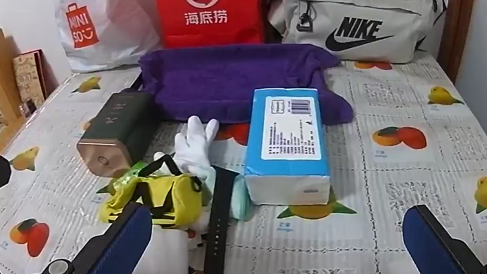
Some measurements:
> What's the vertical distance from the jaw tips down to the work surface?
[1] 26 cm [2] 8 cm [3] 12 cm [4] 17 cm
4
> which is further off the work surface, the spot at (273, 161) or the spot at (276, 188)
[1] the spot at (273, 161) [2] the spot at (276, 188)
1
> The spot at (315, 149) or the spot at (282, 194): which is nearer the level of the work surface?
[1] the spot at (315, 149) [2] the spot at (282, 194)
2
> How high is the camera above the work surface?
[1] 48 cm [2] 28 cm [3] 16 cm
2
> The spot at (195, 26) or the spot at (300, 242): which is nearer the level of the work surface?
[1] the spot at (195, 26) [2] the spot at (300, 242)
2
